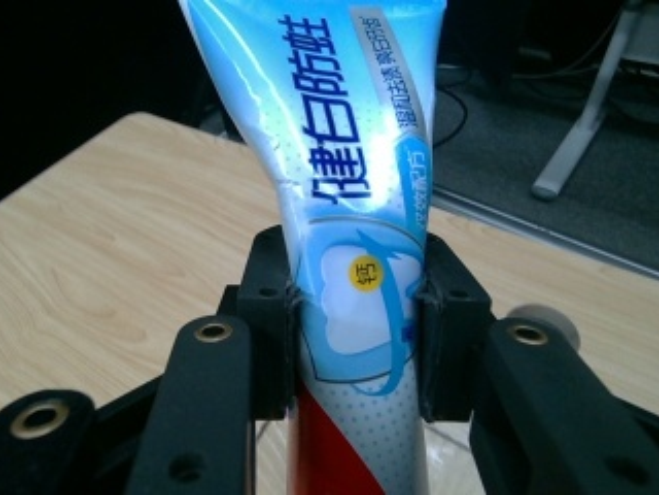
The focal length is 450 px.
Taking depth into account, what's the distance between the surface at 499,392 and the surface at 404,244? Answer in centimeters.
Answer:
3.0
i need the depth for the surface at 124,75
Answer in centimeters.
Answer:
107.6
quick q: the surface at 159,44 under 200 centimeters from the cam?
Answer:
Yes
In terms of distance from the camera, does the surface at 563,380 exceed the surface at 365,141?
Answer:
No
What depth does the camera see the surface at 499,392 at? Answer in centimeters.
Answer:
6.9
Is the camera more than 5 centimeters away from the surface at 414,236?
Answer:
Yes
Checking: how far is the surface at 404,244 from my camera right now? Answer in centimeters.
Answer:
8.5
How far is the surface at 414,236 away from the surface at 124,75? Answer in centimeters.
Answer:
119.8
